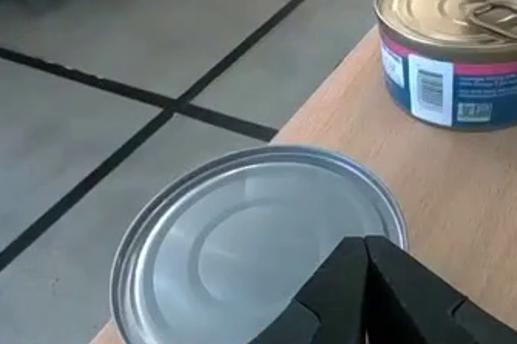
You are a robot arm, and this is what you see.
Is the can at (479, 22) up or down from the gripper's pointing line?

Move up.

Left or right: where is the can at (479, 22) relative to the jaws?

It's right for the can at (479, 22).

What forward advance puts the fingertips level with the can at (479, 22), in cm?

Roughly 11 centimeters ahead of the tips.

